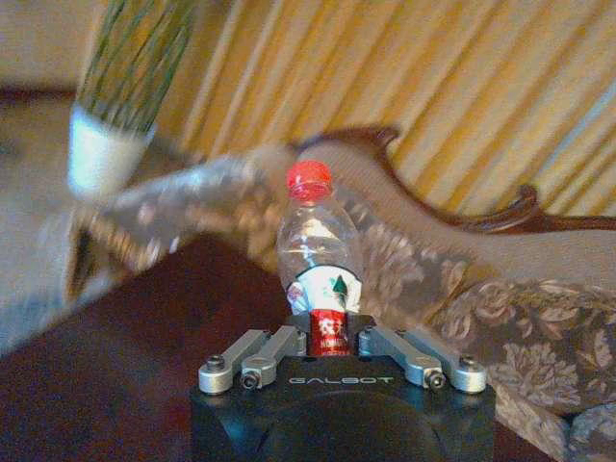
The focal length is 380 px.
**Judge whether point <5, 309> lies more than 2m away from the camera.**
no

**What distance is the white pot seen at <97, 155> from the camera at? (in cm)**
158.2cm

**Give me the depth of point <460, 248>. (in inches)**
54.9in

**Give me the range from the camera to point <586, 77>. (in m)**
1.639m

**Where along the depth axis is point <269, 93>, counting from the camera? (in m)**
2.081m

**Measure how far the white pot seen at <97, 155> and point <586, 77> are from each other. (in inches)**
83.8in

